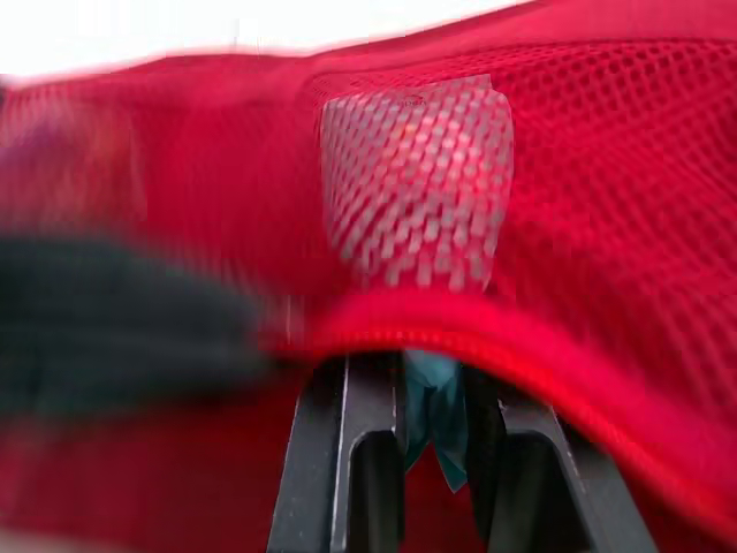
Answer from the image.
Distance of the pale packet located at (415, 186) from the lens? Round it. Looks like 0.08 m.
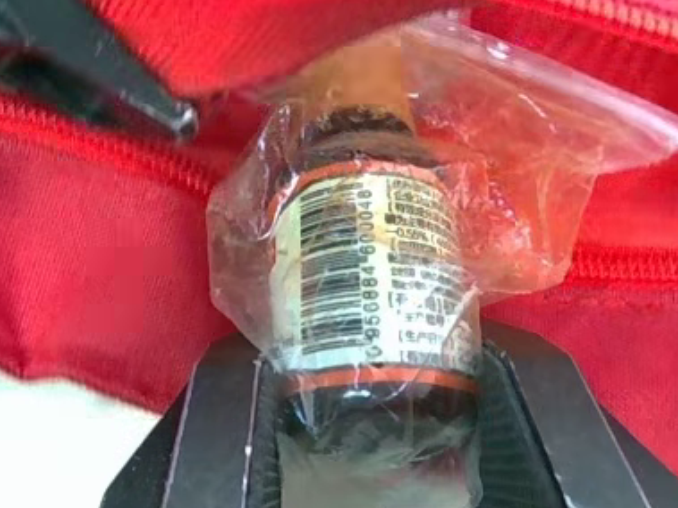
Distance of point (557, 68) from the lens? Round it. Looks like 0.10 m.
